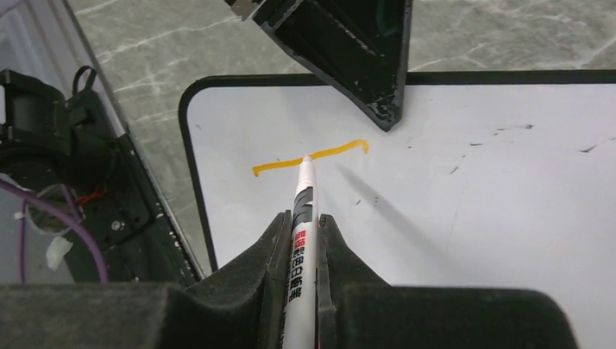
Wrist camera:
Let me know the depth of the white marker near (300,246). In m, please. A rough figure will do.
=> 0.12 m
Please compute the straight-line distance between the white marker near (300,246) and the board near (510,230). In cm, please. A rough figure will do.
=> 14 cm
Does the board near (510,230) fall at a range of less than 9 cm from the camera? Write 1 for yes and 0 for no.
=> 0
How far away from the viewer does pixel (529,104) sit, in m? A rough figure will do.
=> 0.17 m
